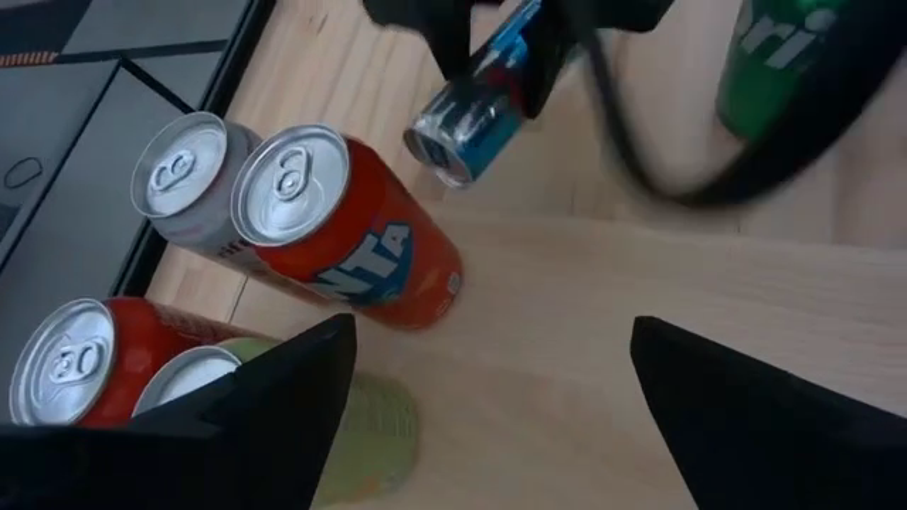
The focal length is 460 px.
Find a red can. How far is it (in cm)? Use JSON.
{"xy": [332, 220], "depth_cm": 16.7}
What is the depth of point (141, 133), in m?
1.948
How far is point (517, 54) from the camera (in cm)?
19.6
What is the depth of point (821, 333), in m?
0.206
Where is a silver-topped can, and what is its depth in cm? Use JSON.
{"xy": [196, 153], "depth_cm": 20.2}
